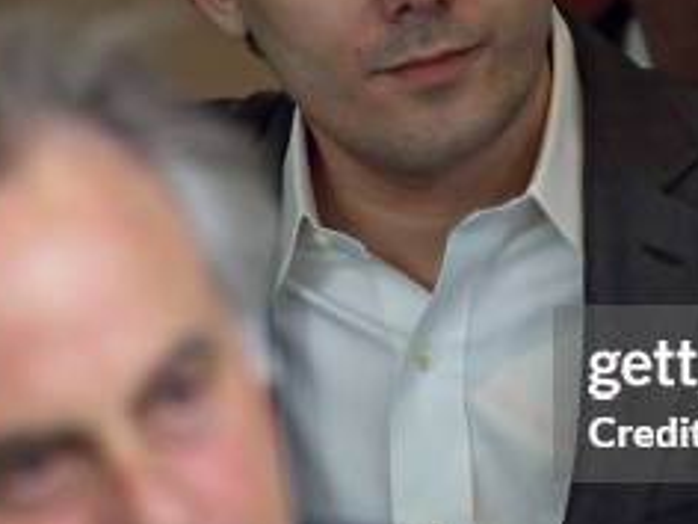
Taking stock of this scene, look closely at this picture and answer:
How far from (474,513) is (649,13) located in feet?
4.12

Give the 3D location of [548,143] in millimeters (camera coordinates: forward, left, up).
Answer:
(5795, -155, 92)

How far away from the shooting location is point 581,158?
19.1 feet

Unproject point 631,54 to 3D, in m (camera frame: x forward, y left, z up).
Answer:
(6.63, -0.25, 0.18)

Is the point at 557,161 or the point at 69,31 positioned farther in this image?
the point at 557,161

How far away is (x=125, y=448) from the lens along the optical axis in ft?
13.0

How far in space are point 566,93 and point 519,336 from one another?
0.91 ft

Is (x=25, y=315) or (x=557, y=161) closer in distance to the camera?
(x=25, y=315)

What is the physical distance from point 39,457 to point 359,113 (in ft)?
5.09

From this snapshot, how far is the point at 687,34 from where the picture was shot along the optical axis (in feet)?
21.7

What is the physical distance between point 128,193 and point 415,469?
146 cm

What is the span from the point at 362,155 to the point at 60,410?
1.62 meters

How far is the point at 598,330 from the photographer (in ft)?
18.5

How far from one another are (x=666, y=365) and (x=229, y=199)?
1.48m

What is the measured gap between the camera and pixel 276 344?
5458mm

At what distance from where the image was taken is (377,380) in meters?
5.58

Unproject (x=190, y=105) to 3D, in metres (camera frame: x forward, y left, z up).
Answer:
(4.36, 0.09, 0.09)

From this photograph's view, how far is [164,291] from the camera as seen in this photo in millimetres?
4052

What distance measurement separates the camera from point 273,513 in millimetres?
4135

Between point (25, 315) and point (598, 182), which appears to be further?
point (598, 182)

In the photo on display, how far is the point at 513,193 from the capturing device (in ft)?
18.8
